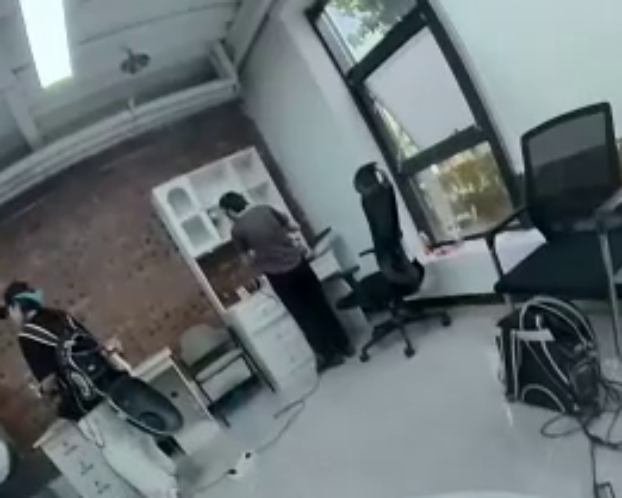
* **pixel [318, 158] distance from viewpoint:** 3.25 metres
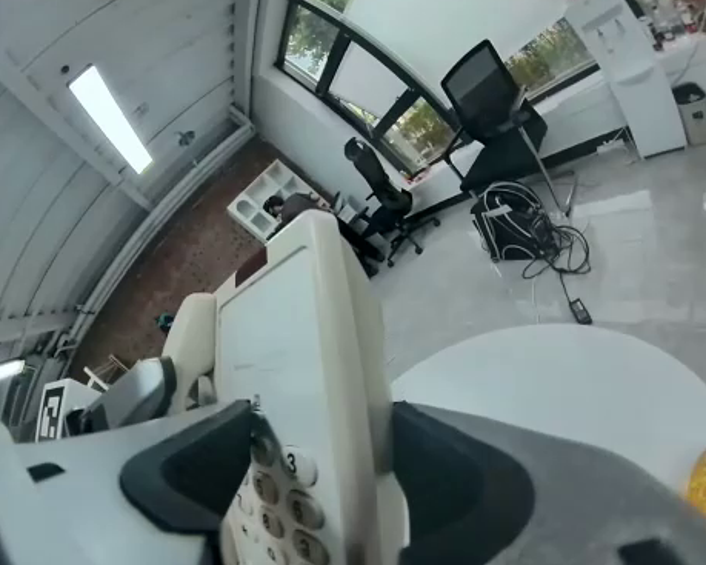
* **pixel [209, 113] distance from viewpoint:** 2.30 metres
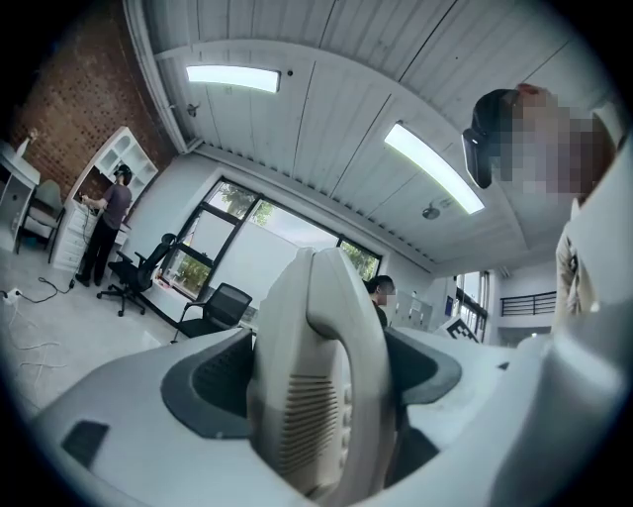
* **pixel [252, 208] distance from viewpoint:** 2.48 metres
